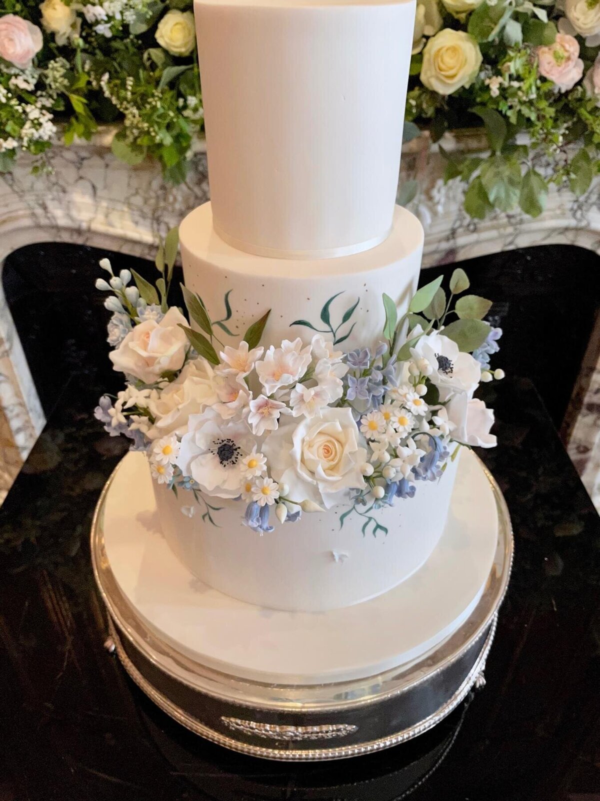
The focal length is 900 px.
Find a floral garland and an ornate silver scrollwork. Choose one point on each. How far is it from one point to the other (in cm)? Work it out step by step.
Floral garland: at (297, 402), depth ≈ 68.5 cm
Ornate silver scrollwork: at (290, 730), depth ≈ 78.4 cm
Gap in the image plane ≈ 28.7 cm
Depth gap = 78.4 - 68.5 = 9.9 cm
Straight-line distance = √(gap in the image plane² + depth gap²) = √(28.7² + 9.9²) = 30.4 cm
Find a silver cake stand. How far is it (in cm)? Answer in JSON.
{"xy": [306, 706], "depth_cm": 76.6}
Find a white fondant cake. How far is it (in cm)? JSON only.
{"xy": [310, 549], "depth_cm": 76.5}
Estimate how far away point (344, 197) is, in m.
0.697
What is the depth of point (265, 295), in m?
0.708
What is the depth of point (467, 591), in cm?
83.8
